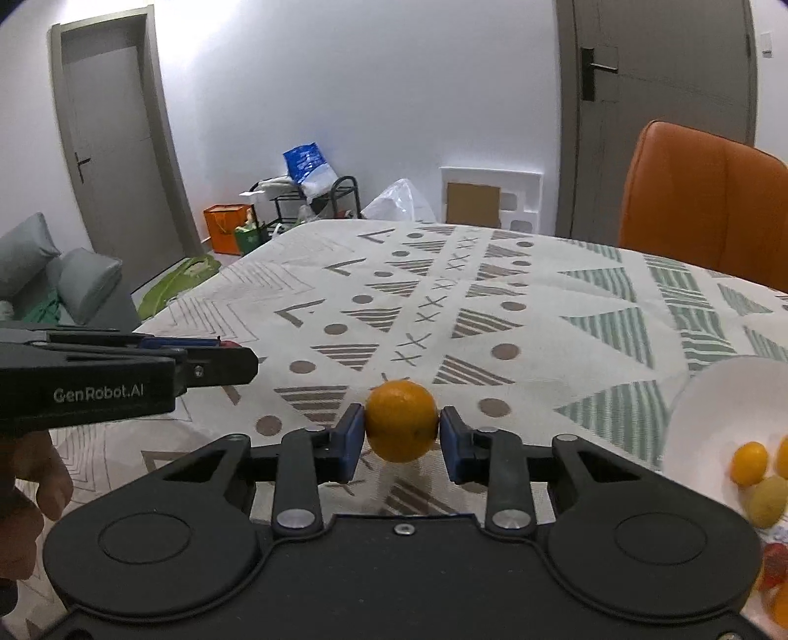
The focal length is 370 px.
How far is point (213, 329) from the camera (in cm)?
29.6
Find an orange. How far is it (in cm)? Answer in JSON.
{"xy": [402, 419], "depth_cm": 13.4}
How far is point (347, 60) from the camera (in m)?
1.429
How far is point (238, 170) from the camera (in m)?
2.071
